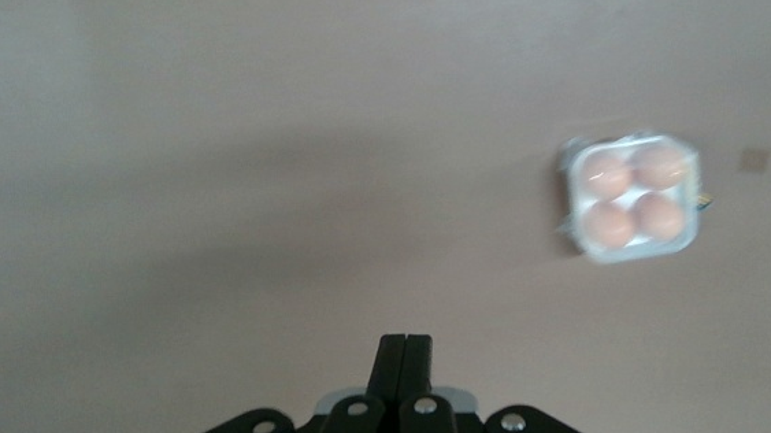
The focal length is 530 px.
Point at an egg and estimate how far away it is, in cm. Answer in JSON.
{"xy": [607, 176], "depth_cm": 45.0}
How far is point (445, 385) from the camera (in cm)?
51.7
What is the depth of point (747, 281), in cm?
54.3
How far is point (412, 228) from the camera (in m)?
0.492
